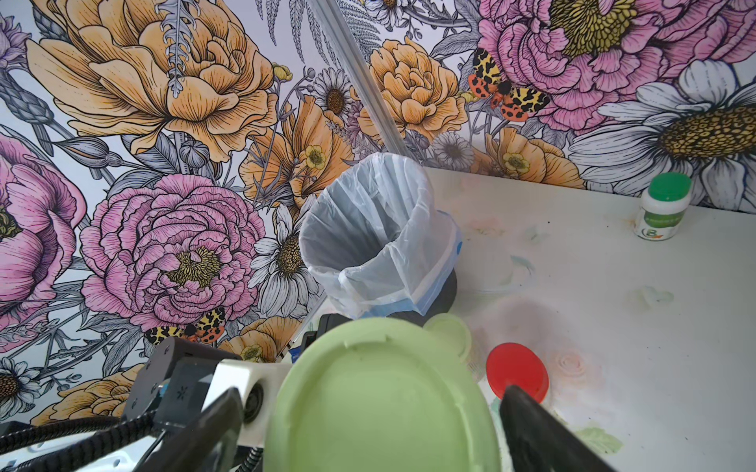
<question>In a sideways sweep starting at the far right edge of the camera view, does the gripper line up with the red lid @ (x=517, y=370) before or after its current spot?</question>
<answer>before</answer>
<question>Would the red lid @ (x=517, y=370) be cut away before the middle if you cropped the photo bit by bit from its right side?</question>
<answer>yes</answer>
